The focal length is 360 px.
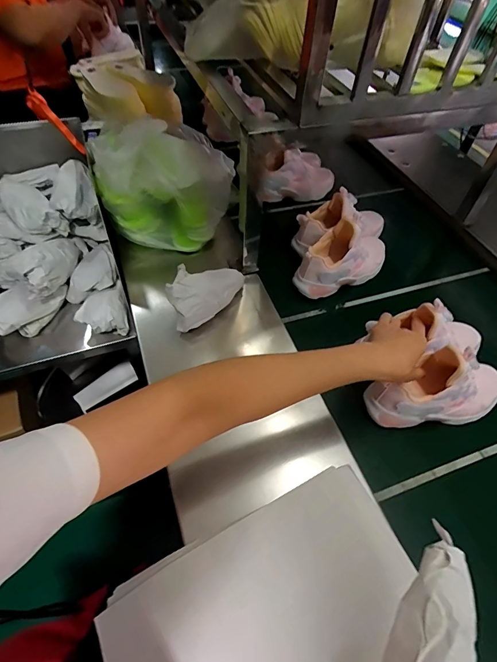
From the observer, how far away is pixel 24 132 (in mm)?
710

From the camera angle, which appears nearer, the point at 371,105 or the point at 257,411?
the point at 257,411

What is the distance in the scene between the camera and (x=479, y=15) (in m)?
0.480

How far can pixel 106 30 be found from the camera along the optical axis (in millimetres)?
1181

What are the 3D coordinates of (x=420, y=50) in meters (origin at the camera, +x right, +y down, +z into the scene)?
(0.230, -0.375, 0.481)

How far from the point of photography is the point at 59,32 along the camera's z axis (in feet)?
3.649

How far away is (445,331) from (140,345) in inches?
19.91

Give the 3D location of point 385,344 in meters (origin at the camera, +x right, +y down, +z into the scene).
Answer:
(0.168, 0.017, 0.442)

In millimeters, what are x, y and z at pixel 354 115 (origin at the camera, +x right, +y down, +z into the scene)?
(151, -309, 514)

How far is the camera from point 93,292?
25.77 inches

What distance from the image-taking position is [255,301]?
768 millimetres

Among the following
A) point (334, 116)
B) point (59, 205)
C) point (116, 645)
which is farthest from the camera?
point (59, 205)

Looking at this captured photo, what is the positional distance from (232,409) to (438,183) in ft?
3.840

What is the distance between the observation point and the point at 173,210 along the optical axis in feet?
2.248

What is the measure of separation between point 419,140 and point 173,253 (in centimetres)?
85.6

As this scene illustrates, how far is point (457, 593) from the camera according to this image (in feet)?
0.833

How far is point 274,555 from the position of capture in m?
0.361

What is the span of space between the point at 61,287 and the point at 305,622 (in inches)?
23.95

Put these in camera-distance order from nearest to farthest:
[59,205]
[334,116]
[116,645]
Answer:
[116,645] < [334,116] < [59,205]

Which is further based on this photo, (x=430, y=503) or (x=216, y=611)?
(x=430, y=503)

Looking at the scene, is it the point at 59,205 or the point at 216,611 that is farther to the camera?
the point at 59,205

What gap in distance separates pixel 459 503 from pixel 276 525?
0.534 meters

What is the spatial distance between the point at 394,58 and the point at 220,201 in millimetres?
358
